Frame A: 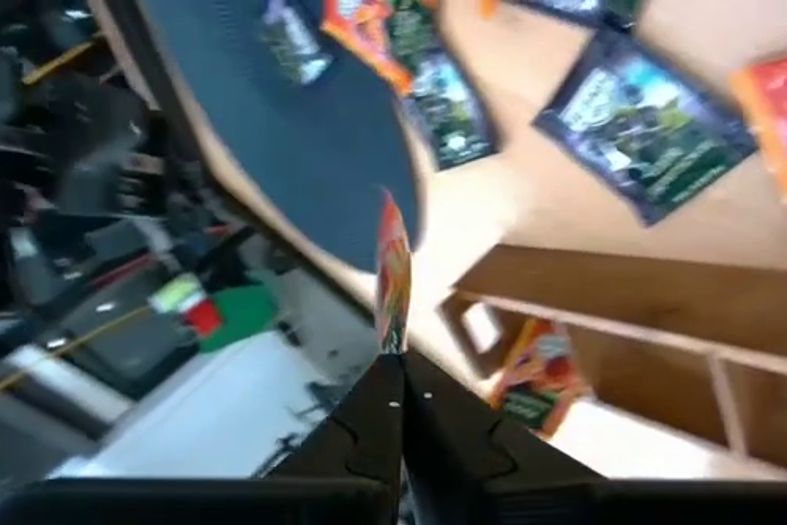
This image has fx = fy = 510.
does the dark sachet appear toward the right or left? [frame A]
right
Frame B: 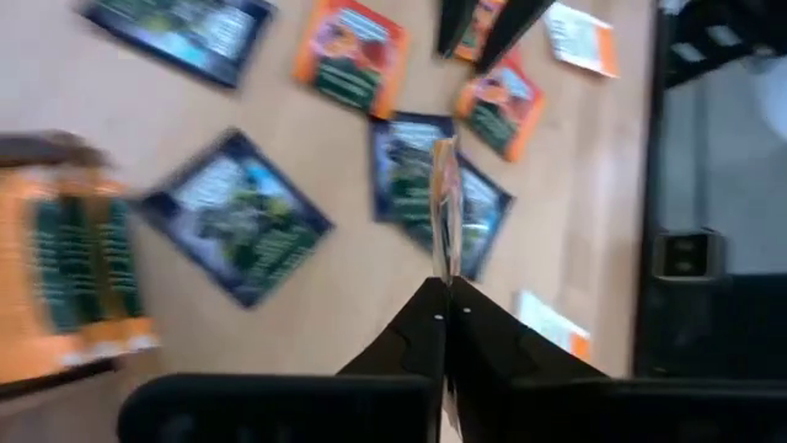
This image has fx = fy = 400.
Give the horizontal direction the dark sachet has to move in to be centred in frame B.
right
